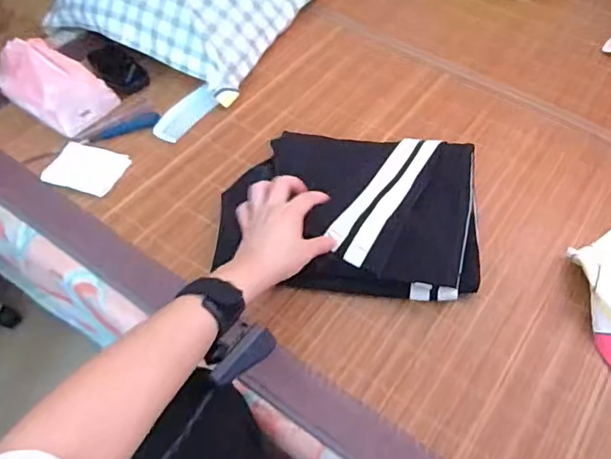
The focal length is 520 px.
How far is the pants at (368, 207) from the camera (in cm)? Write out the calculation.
Edges: (219, 212), (477, 225)
True size ≈ 32.5 cm
Size in the image = √((477 - 219)² + (225 - 212)²) = 258 px
Depth = focal length · true size / size in the image = 520 · 32.5 / 258 = 65.5 cm
